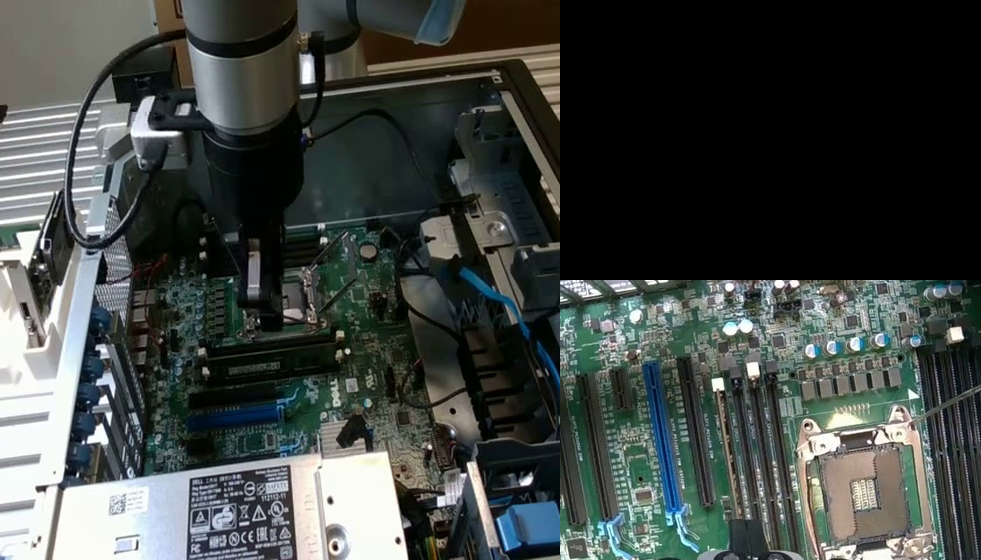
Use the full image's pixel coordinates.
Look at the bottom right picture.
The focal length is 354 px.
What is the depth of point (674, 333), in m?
0.218
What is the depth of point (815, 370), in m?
0.216
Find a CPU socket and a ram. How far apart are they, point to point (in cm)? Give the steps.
CPU socket: pixel (864, 492), depth ≈ 21.8 cm
Ram: pixel (730, 455), depth ≈ 21.1 cm
Gap across the image ≈ 8.7 cm
Depth gap = 21.8 − 21.1 = 0.7 cm
Straight-line distance = √(gap across the image² + depth gap²) = √(8.7² + 0.7²) = 8.7 cm
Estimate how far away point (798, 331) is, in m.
0.216
